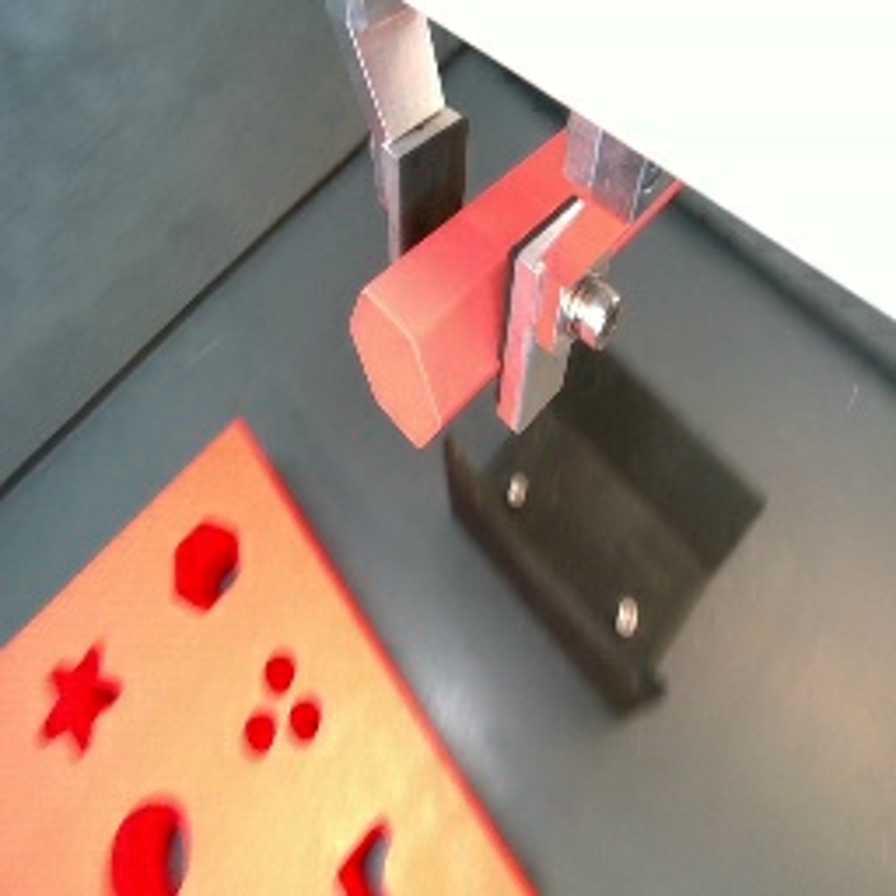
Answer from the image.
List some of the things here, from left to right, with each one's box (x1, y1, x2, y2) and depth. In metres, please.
1. orange shape sorter board: [0, 424, 532, 896]; 0.245 m
2. black metal bracket: [444, 346, 763, 710]; 0.302 m

